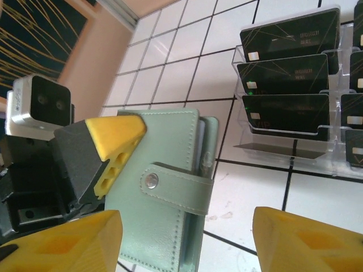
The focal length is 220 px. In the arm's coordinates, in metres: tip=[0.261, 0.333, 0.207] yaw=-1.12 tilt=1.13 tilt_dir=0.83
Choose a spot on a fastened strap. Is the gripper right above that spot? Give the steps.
Fastened strap: pixel (176, 189)
Going straight down, the gripper lands at: (304, 248)
Error right in the image ≈ -0.028 m
Error up in the image ≈ 0.026 m
Image right, in the arm's axes = (cos(yaw), sin(yaw)) = (cos(-1.12), sin(-1.12)) = (0.436, -0.900)
Image up, in the arm's axes = (-sin(yaw), cos(yaw)) = (0.900, 0.436)
Move = error right × image right + error up × image up = -0.028 × (0.436, -0.900) + 0.026 × (0.900, 0.436) = (0.011, 0.037) m
New position = tip + move = (0.261, 0.333) + (0.011, 0.037) = (0.272, 0.370) m
Distance to move = √(0.011² + 0.037²) = 0.039 m
Lined up (within 0.02 m)? 0.039 ≥ 0.02, so no
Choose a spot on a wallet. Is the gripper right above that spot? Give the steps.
Wallet: pixel (164, 164)
Going straight down, the gripper lands at: (304, 248)
Error right in the image ≈ -0.035 m
Error up in the image ≈ 0.044 m
Image right, in the arm's axes = (cos(yaw), sin(yaw)) = (cos(-1.12), sin(-1.12)) = (0.436, -0.900)
Image up, in the arm's axes = (-sin(yaw), cos(yaw)) = (0.900, 0.436)
Move = error right × image right + error up × image up = -0.035 × (0.436, -0.900) + 0.044 × (0.900, 0.436) = (0.024, 0.051) m
New position = tip + move = (0.261, 0.333) + (0.024, 0.051) = (0.285, 0.384) m
Distance to move = √(0.024² + 0.051²) = 0.056 m
Lined up (within 0.02 m)? 0.056 ≥ 0.02, so no
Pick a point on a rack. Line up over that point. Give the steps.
Rack: pixel (272, 148)
Going straight down, the gripper lands at: (304, 248)
Error right in the image ≈ -0.007 m
Error up in the image ≈ 0.114 m
Image right, in the arm's axes = (cos(yaw), sin(yaw)) = (cos(-1.12), sin(-1.12)) = (0.436, -0.900)
Image up, in the arm's axes = (-sin(yaw), cos(yaw)) = (0.900, 0.436)
Move = error right × image right + error up × image up = -0.007 × (0.436, -0.900) + 0.114 × (0.900, 0.436) = (0.100, 0.056) m
New position = tip + move = (0.261, 0.333) + (0.100, 0.056) = (0.361, 0.389) m
Distance to move = √(0.100² + 0.056²) = 0.115 m
Lined up already (within 0.02 m)? 0.115 ≥ 0.02, so no
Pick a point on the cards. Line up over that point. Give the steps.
Cards: pixel (284, 68)
Going straight down, the gripper lands at: (304, 248)
Error right in the image ≈ 0.043 m (measured in the arm's xy plane; from this camera angle, the point appears left of the landing spot)
Error up in the image ≈ 0.149 m
Image right, in the arm's axes = (cos(yaw), sin(yaw)) = (cos(-1.12), sin(-1.12)) = (0.436, -0.900)
Image up, in the arm's axes = (-sin(yaw), cos(yaw)) = (0.900, 0.436)
Move = error right × image right + error up × image up = 0.043 × (0.436, -0.900) + 0.149 × (0.900, 0.436) = (0.153, 0.026) m
New position = tip + move = (0.261, 0.333) + (0.153, 0.026) = (0.414, 0.359) m
Distance to move = √(0.153² + 0.026²) = 0.155 m
Lined up already (within 0.02 m)? 0.155 ≥ 0.02, so no
